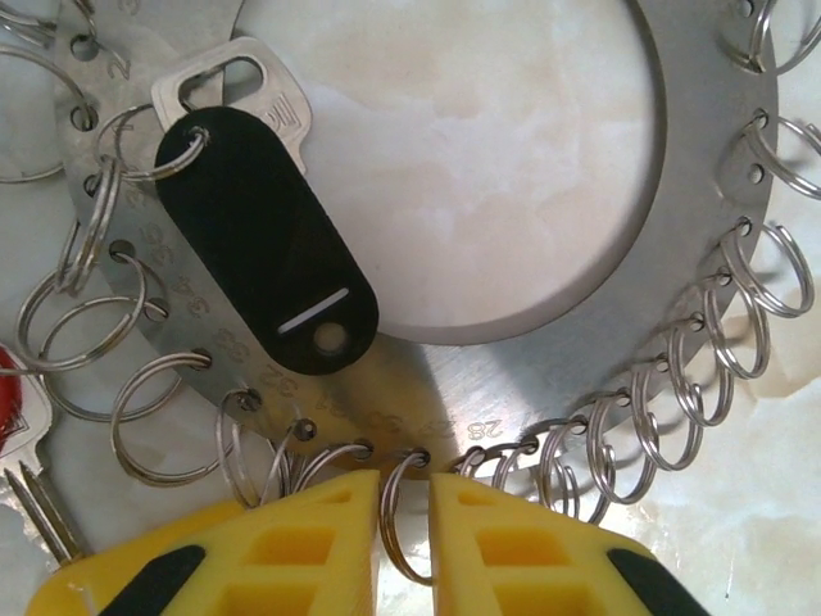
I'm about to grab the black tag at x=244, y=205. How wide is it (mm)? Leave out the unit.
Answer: 22
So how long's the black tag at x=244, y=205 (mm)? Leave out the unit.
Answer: 49
